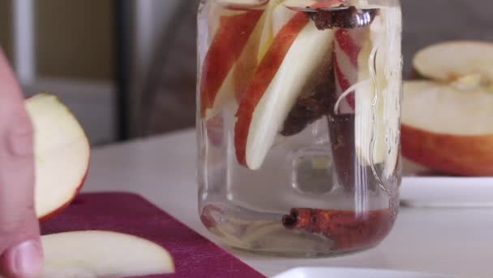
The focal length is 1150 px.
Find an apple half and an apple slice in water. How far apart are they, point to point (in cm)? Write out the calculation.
Apple half: pixel (57, 154), depth ≈ 53.4 cm
Apple slice in water: pixel (379, 94), depth ≈ 52.1 cm
Gap in the image plane ≈ 15.1 cm
Depth gap = 53.4 − 52.1 = 1.3 cm
Total distance = √(gap in the image plane² + depth gap²) = √(15.1² + 1.3²) = 15.2 cm
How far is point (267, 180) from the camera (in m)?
0.512
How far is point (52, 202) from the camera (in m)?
0.530
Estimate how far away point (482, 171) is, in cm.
62.9
